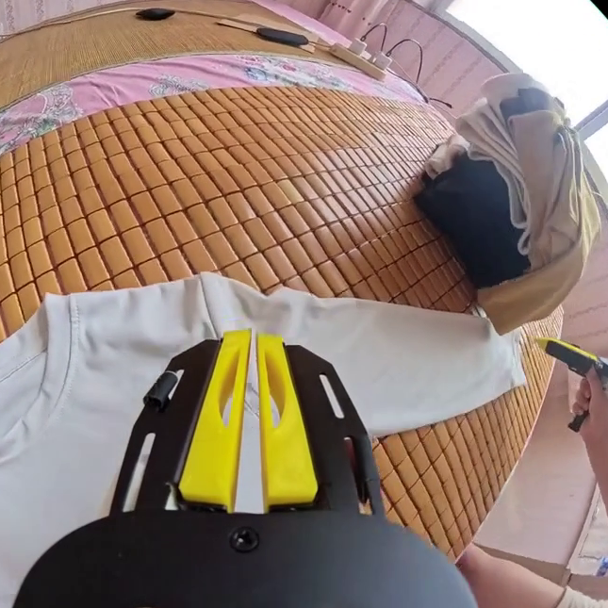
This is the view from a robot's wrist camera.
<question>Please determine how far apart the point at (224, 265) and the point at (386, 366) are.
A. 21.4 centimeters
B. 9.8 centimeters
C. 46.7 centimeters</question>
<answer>A.</answer>
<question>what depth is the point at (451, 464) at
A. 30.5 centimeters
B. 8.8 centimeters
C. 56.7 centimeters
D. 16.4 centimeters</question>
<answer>A.</answer>
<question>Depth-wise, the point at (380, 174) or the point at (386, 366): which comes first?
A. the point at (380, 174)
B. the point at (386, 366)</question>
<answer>B.</answer>
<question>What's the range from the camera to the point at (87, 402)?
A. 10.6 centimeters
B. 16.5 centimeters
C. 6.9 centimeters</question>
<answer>B.</answer>
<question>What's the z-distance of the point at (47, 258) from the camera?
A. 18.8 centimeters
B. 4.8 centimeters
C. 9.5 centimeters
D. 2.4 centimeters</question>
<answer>A.</answer>
